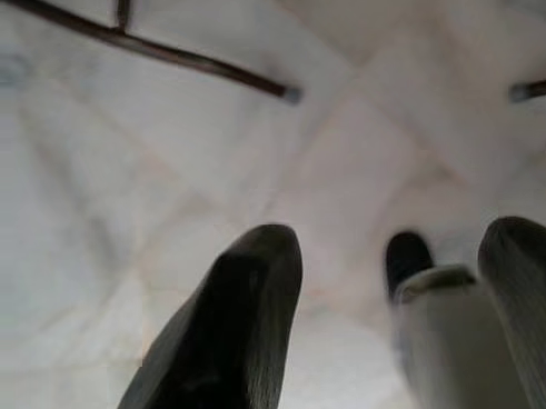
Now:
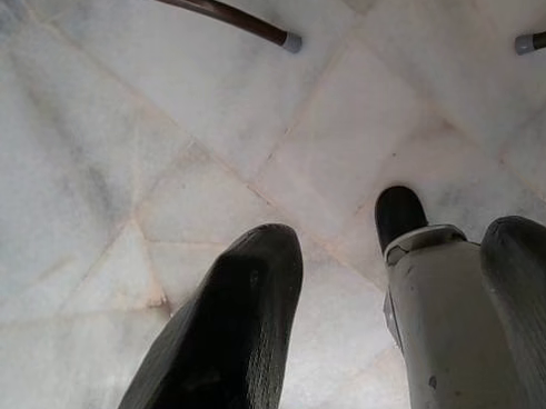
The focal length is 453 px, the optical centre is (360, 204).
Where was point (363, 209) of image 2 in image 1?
[362, 256]
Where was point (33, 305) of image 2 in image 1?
[34, 355]
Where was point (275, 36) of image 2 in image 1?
[273, 90]
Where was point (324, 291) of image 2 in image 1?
[324, 340]
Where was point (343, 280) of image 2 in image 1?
[343, 328]
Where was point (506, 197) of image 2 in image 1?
hidden
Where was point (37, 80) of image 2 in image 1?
[44, 134]
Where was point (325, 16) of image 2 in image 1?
[323, 68]
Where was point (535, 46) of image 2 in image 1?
[530, 94]
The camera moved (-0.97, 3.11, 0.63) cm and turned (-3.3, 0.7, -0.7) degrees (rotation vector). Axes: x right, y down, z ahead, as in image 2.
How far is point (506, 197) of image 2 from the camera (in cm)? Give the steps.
In image 1: hidden, so can't triangulate
Depth by eye ~ 64.4 cm
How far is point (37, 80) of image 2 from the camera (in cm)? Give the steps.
In image 1: (44, 134)
Lens distortion: small
With the camera's turn undone = (44, 134) rotated by (3.3, -0.7, 0.7) degrees = (33, 102)
Shift in y = 102 - 80 = 22 px
Pixels from centre = 102 - 204 = -102 px
Depth = (focal length * move down - pixels from centre * move ahead) / shift = (453 * 3.11 - (-102) * 0.63) / 22 = (1408.83 - (-64.26)) / 22 = 1473.09 / 22 = 67.0 cm
